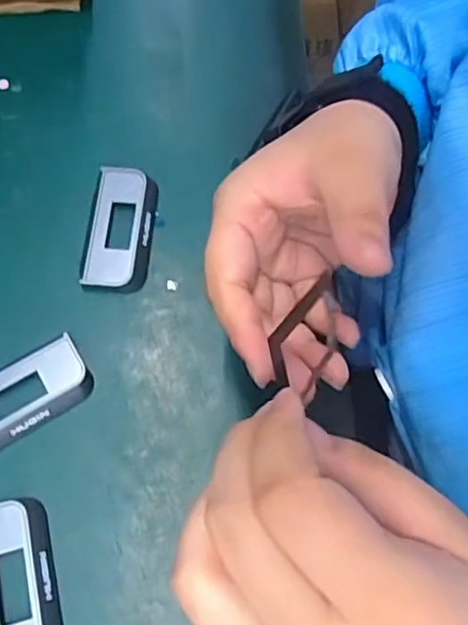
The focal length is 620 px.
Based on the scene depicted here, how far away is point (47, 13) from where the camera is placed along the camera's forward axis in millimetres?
413

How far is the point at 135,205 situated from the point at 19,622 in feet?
0.709

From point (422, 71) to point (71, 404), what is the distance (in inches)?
9.61

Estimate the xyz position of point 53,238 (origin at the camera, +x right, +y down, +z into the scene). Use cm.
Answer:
(-10.6, -4.4, 36.4)

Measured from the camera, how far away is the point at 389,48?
30.6 centimetres

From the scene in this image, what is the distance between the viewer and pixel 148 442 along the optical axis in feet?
1.068

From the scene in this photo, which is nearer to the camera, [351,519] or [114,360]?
[351,519]

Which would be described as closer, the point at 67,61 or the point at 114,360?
the point at 114,360

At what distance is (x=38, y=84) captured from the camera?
400 millimetres

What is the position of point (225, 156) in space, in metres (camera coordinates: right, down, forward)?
(-0.005, -0.097, 0.382)

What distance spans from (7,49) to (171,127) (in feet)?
0.409

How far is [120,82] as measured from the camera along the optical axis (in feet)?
1.339

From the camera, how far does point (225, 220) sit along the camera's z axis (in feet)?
0.873

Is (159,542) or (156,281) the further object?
(156,281)

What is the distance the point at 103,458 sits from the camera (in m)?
0.322

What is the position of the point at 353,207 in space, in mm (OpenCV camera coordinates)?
(45, -39, 229)

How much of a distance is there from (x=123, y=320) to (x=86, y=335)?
21 millimetres

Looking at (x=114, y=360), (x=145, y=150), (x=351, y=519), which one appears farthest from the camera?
(x=145, y=150)

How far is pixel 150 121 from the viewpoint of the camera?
1.289 ft

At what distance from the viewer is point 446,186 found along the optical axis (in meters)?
0.259

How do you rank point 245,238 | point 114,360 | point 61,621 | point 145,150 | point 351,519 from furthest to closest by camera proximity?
point 145,150
point 114,360
point 61,621
point 245,238
point 351,519

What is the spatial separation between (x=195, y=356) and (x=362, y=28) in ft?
0.647

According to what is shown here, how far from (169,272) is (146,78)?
148 mm
